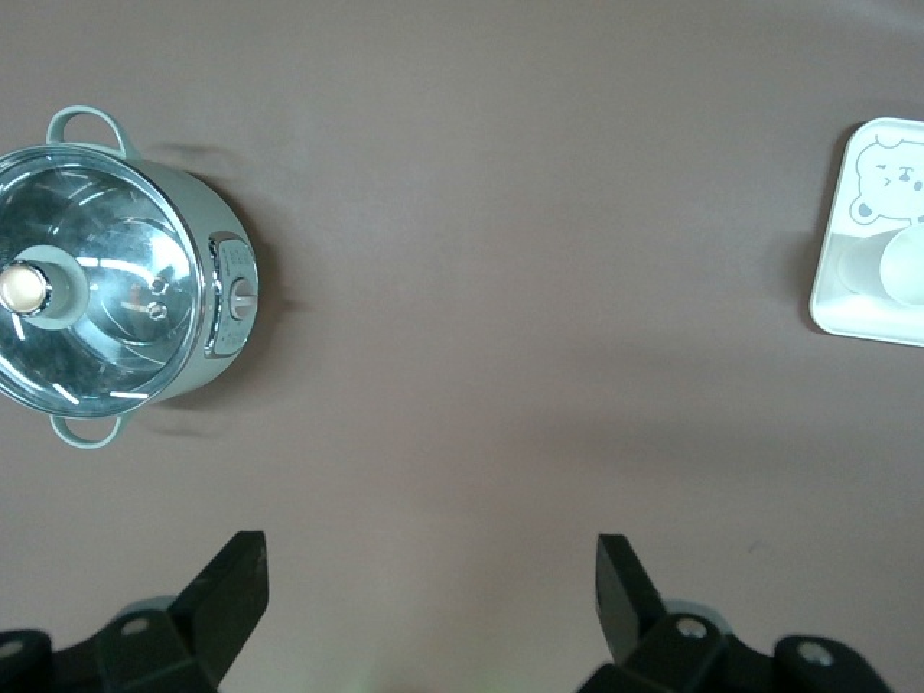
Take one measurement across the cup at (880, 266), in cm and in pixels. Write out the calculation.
Actual size ≈ 6.4 cm
Opposite edges: (880, 233), (880, 299)
Size in the image = 299 - 233 = 66 px
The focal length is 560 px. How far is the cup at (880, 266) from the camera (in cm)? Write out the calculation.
Depth = focal length · actual size / size in the image = 560 · 6.4 / 66 = 54.3 cm
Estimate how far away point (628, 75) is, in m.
0.571
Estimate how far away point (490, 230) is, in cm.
60.2
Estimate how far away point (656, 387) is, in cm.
61.9
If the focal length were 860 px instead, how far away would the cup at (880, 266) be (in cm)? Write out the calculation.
Depth = focal length · actual size / size in the image = 860 · 6.4 / 66 = 83.4 cm
